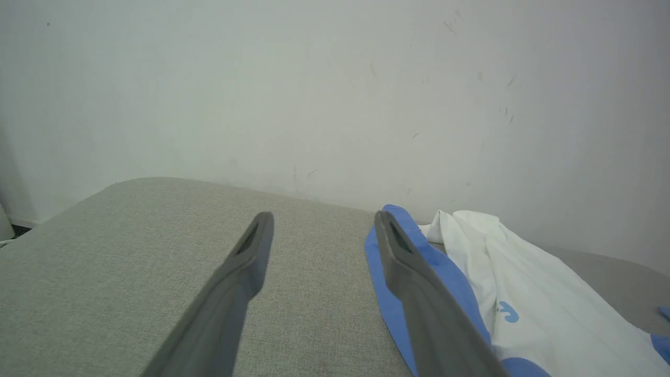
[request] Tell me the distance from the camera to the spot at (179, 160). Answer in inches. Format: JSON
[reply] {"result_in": 24}
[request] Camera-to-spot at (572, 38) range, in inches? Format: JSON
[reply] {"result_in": 18}
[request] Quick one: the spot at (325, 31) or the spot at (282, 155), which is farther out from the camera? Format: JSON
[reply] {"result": "spot at (282, 155)"}
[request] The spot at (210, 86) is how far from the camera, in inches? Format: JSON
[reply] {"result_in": 21}
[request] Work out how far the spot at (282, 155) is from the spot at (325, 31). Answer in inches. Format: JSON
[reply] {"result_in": 10}
